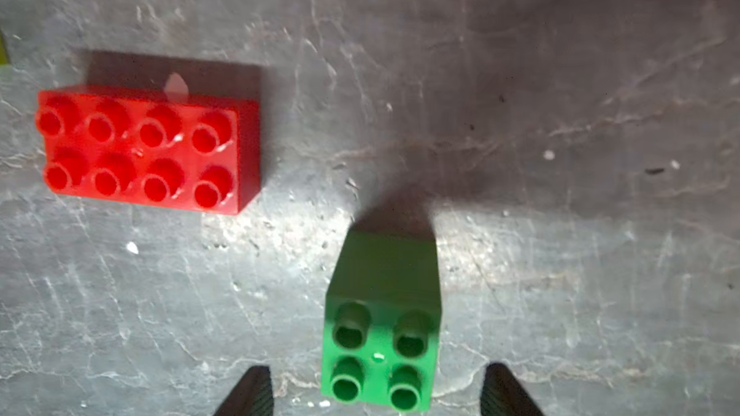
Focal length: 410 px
The dark-green square brick at 378,353 stays put; if you carried the red oblong brick at 148,150 there, would you move it right or left across the image? Format: JSON
Answer: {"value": "right"}
Considering only the vertical axis of the image, is the red oblong brick at 148,150 down or up from the dark-green square brick at 378,353? Format: JSON
Answer: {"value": "up"}
Picture the gripper moving 1.5 in forward the way it points: would its fingertips end up short of the dark-green square brick at 378,353? Format: JSON
Answer: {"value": false}
Would the fingertips stop short of being level with the red oblong brick at 148,150 if the gripper moved 1 in the way it points? Format: JSON
Answer: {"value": true}
